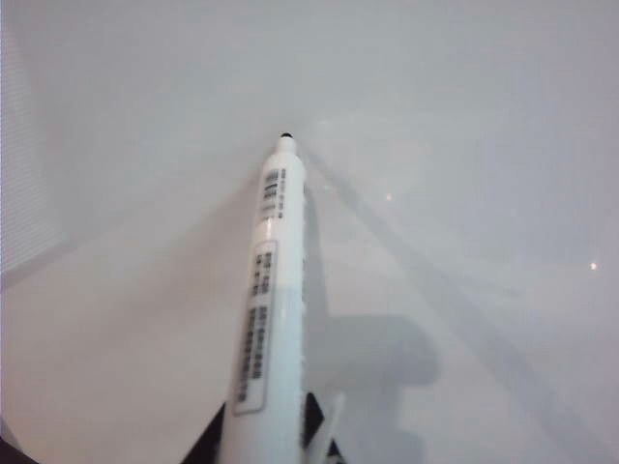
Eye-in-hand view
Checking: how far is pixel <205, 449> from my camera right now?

I'd say 78mm.

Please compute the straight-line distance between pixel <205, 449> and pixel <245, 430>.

Estimated: 7mm.

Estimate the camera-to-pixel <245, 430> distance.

It's roughly 79mm from the lens.

